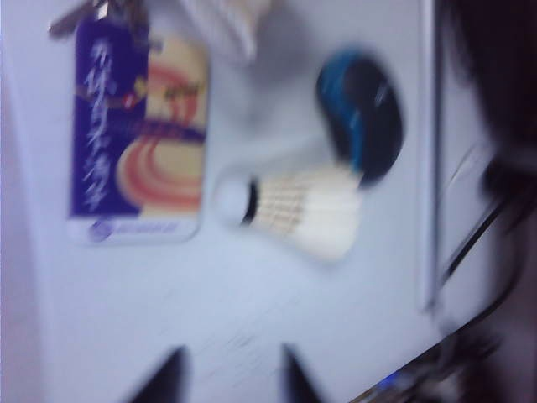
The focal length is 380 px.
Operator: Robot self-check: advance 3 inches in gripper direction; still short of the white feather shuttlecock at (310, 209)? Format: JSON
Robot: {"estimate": true}
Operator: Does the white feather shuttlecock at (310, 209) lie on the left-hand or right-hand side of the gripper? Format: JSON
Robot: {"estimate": "right"}
